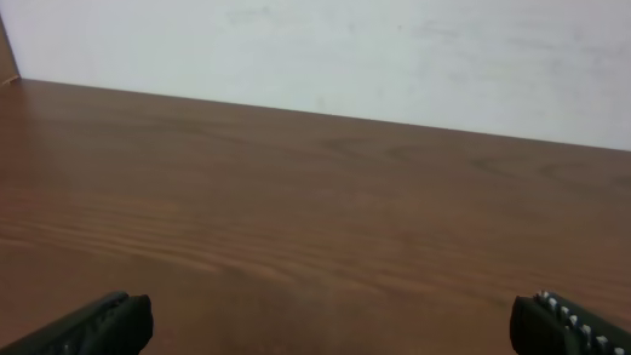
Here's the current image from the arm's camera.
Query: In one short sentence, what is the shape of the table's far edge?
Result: The far edge of the table is straight.
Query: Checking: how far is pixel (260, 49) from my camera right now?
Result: 58.2 cm
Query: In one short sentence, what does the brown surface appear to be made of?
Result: The brown surface appears to be made of wood or a wood-grain laminate.
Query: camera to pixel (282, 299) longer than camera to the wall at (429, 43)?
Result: no
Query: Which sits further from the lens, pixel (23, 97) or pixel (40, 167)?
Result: pixel (23, 97)
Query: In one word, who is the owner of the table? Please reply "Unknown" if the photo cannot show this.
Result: Unknown
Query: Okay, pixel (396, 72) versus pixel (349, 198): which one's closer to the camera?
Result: pixel (349, 198)
